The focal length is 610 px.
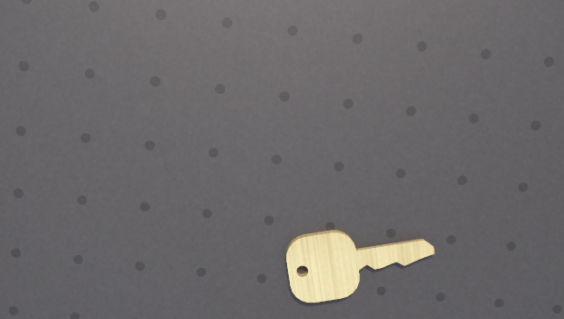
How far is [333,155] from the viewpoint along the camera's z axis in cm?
20.0

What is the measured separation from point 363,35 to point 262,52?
3.2cm

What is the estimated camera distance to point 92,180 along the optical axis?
196 millimetres

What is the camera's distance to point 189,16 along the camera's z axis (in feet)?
0.620

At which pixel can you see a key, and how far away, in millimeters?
[341,262], 203 millimeters

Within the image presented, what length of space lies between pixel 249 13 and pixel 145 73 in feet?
0.124

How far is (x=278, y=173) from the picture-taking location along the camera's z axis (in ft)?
0.655

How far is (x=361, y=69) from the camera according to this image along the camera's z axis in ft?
0.640

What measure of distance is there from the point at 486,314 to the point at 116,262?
12.9cm

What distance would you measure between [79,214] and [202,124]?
0.167 ft

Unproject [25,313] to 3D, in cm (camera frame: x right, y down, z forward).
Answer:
(-8.8, 5.3, 20.3)

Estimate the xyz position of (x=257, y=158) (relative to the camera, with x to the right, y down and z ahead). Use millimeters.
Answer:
(-8, 0, 198)

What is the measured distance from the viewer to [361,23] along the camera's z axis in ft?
0.632

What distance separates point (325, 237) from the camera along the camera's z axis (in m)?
0.201

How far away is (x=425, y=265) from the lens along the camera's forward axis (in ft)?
0.684
